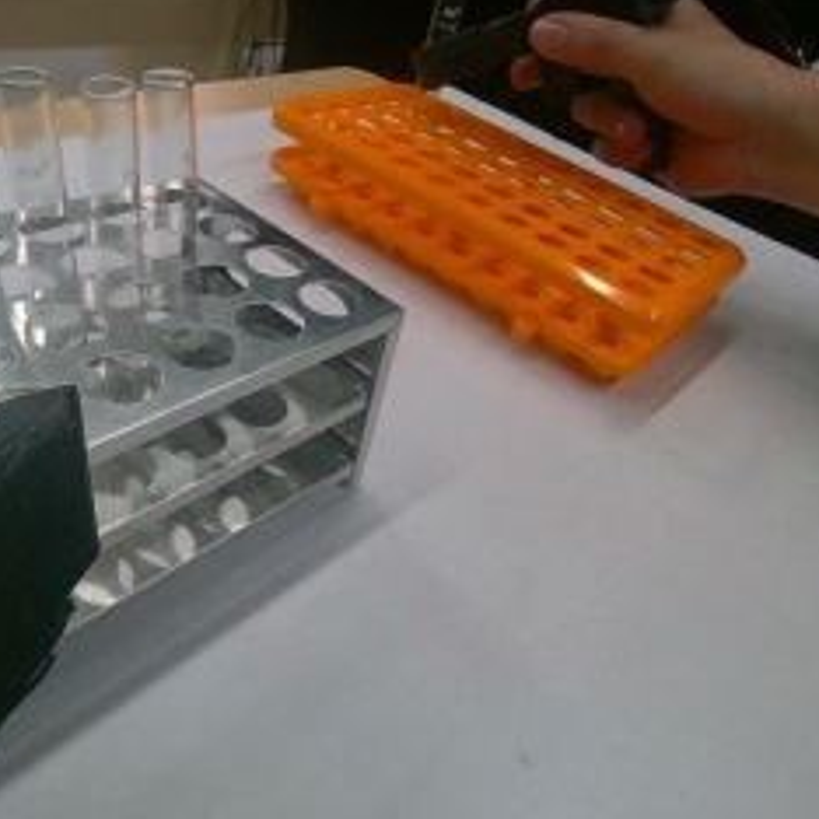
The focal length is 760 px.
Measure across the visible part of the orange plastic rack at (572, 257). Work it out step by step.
Actual size ≈ 24.0 cm
Edge pixels: (279, 112), (689, 324)
Apparent size = √((689 − 279)² + (324 − 112)²) = 462 px
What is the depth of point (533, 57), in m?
0.40
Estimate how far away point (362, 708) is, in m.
0.21
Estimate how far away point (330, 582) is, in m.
0.24
